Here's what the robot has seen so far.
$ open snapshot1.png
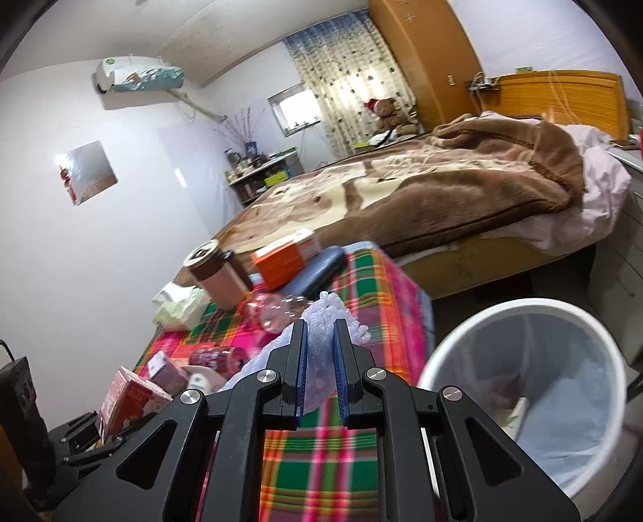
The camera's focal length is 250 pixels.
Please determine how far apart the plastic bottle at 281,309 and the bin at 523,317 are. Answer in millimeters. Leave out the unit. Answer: 311
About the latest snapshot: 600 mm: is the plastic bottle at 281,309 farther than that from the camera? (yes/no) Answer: No
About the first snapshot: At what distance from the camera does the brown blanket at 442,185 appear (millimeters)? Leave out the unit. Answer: 591
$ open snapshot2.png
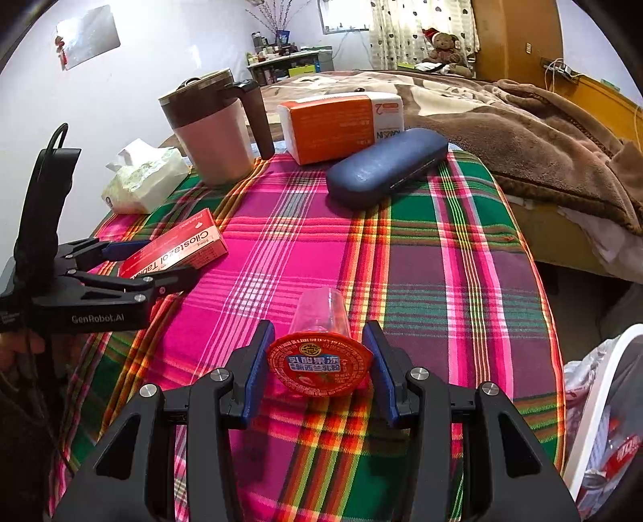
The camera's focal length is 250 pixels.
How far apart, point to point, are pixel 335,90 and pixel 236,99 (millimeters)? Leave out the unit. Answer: 750
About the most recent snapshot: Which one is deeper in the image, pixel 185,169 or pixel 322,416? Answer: pixel 185,169
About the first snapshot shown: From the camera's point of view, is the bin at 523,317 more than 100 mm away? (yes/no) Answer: Yes
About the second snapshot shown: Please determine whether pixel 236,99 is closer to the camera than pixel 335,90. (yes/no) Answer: Yes
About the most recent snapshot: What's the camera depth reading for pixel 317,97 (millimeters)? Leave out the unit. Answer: 217
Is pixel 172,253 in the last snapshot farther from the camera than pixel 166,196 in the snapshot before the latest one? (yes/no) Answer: No
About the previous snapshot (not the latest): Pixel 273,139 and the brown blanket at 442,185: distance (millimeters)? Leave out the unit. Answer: 2424
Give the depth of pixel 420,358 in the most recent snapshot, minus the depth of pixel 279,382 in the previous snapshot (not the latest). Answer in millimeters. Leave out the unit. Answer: 36
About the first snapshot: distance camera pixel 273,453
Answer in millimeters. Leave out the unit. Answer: 198
